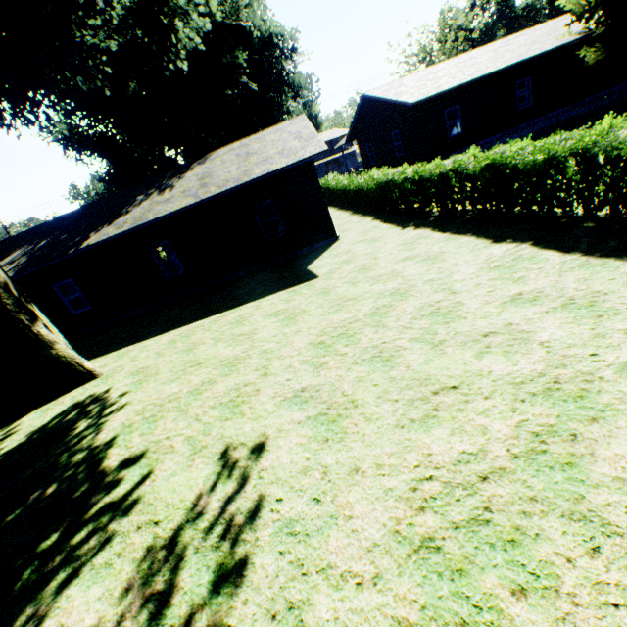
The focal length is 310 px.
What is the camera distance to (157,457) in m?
4.89

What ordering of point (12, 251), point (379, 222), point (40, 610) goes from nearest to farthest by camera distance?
1. point (40, 610)
2. point (379, 222)
3. point (12, 251)

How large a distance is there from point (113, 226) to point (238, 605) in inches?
574

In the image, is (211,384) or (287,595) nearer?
(287,595)

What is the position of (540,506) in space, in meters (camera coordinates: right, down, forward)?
(1.85, 1.57, 2.55)

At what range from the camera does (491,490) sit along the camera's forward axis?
2789mm

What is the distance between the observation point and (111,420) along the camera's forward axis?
650 cm

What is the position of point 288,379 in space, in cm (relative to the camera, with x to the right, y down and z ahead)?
(-44, 116, 552)

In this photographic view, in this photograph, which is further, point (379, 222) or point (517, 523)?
point (379, 222)

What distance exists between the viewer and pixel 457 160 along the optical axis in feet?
31.7

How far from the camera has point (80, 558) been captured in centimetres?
369

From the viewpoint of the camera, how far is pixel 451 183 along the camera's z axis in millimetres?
10273

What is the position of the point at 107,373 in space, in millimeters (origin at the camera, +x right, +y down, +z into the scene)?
(-6039, 1764, 9180)

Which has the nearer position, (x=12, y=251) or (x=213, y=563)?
(x=213, y=563)

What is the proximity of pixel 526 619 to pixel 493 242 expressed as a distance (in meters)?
7.47

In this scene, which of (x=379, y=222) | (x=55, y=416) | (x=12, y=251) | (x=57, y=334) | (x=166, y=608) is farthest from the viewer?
(x=12, y=251)

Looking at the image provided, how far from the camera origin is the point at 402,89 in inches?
799

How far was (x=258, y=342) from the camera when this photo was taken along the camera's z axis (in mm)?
7387

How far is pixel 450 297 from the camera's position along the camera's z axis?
608cm

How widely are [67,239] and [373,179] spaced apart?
14.8 m

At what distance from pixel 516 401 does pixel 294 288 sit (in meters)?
7.44

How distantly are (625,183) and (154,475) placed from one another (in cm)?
926

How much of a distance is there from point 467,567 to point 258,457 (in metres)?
2.59
